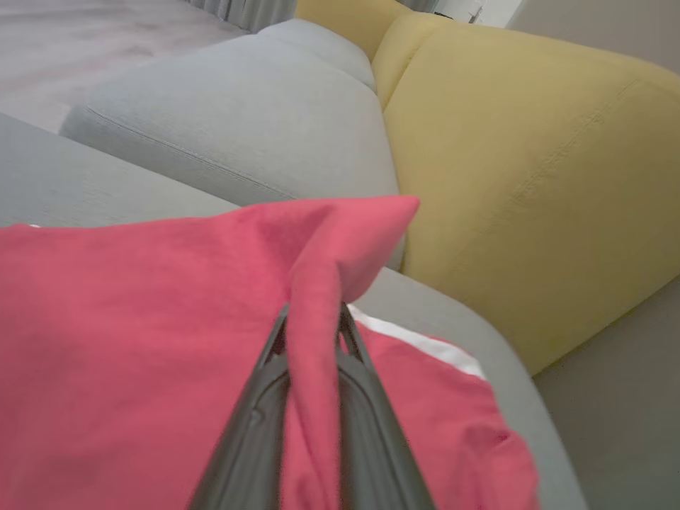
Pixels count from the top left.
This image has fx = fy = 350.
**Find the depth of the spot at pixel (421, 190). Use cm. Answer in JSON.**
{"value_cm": 68.5}

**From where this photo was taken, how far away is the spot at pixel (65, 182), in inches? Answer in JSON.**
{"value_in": 10.5}

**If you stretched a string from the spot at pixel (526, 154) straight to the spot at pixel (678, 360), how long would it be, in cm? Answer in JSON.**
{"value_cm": 35.0}

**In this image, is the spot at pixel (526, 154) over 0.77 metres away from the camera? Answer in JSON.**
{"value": false}

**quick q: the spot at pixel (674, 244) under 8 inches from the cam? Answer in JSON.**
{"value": false}

